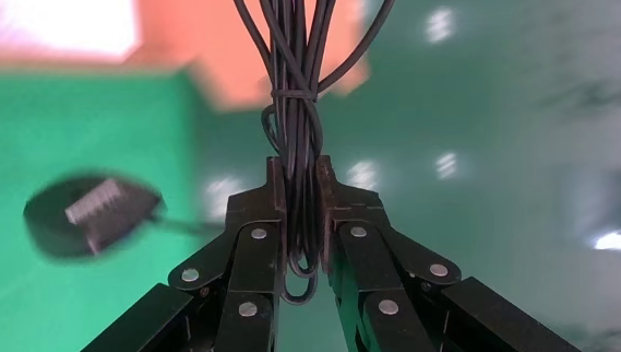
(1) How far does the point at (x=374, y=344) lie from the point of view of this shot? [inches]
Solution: 3.3
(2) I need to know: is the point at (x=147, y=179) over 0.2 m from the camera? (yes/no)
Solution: Yes.
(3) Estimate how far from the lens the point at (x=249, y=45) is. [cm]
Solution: 45.4
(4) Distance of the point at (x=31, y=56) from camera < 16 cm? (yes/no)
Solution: No.
